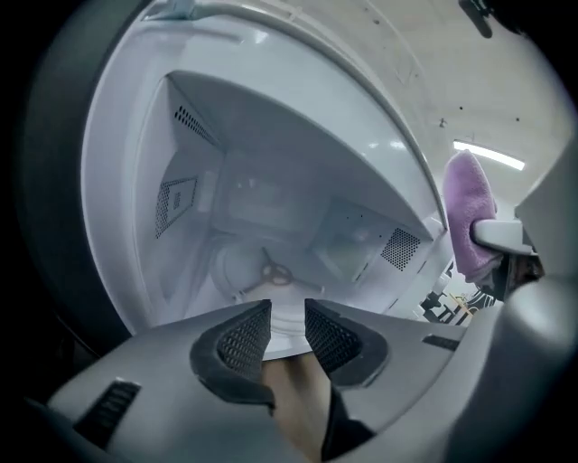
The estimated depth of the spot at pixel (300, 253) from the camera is 35.4 centimetres.
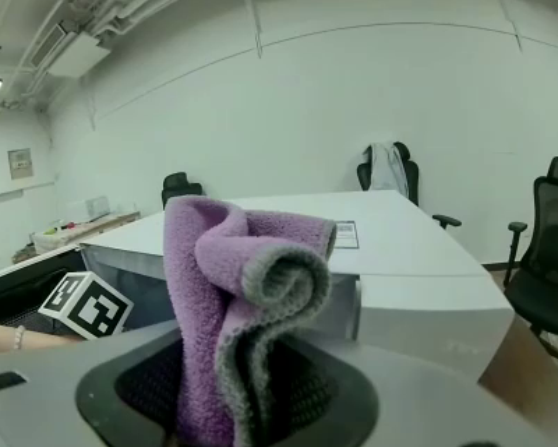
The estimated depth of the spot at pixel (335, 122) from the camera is 163.8 centimetres.
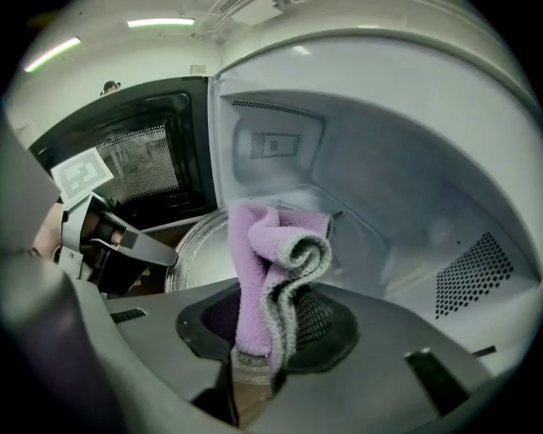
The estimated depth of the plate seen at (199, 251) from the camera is 17.6 centimetres.
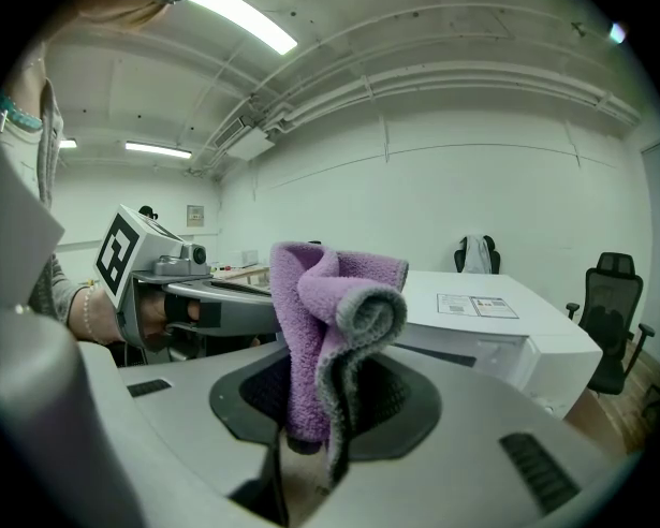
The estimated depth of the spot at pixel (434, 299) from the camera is 19.4 centimetres.
